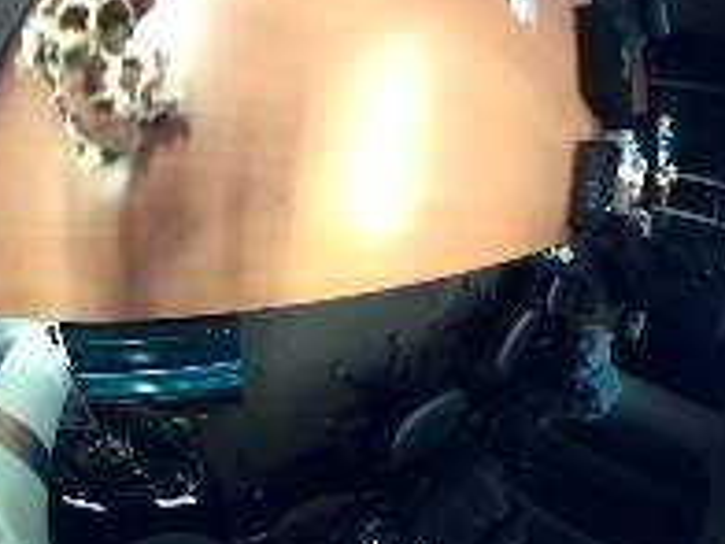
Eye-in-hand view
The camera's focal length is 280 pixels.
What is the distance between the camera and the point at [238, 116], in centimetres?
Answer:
23.4
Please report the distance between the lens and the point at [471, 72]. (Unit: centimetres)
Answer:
38.9
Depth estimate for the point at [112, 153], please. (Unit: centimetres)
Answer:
17.6
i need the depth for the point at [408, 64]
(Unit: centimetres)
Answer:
31.7
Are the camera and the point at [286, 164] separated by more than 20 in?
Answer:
No.
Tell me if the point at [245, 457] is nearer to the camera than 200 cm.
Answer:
Yes.
